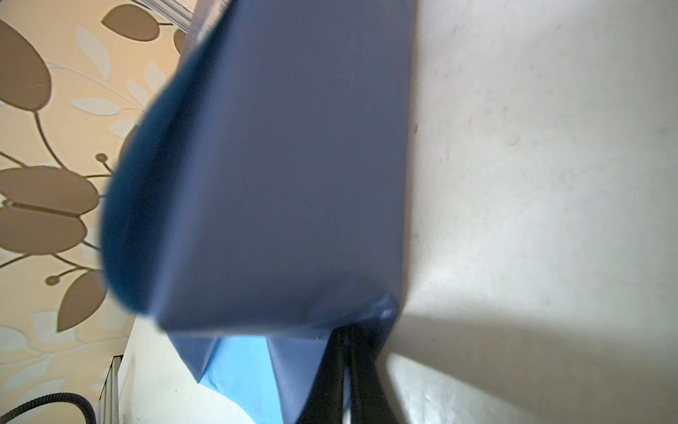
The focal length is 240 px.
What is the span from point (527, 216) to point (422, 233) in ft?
0.11

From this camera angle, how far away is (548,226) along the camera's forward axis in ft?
0.21

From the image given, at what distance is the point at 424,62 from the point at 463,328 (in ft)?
0.33

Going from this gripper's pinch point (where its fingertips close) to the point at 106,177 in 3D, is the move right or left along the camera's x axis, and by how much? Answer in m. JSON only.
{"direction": "left", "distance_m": 0.505}

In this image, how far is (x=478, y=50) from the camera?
0.293 ft

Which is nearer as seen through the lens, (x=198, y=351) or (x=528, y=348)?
(x=528, y=348)

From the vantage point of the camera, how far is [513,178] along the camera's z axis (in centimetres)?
7.1

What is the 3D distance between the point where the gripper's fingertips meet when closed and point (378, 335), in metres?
0.01

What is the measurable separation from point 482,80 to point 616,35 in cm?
3.2

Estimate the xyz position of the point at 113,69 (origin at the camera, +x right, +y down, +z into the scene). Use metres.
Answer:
(-0.494, -0.271, 0.500)

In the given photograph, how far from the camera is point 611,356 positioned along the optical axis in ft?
0.17

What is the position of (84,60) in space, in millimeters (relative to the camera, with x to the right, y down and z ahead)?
(-524, -272, 472)

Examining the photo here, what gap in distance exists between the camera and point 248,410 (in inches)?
5.46

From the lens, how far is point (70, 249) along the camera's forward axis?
1.524 ft

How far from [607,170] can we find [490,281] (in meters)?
0.04

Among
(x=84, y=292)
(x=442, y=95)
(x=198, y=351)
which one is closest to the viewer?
(x=442, y=95)

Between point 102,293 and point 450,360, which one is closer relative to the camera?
point 450,360

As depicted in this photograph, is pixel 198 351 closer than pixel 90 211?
Yes

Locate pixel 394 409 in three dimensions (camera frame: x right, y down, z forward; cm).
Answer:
(1.6, 6.6, 8.2)

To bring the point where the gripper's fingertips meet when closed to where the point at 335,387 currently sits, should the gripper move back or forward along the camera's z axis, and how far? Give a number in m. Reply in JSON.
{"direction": "back", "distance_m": 0.029}

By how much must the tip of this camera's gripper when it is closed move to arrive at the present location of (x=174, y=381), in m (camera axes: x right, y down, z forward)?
(-0.172, 0.114, 0.142)

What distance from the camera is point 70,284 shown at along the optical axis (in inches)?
18.31

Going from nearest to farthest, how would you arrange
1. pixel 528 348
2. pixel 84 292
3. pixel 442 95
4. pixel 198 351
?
pixel 528 348 < pixel 442 95 < pixel 198 351 < pixel 84 292

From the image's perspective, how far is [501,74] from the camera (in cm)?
8.1

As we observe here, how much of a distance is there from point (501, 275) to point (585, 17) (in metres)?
0.07

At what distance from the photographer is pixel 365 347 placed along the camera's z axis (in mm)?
82

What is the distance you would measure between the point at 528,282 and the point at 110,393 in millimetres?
681
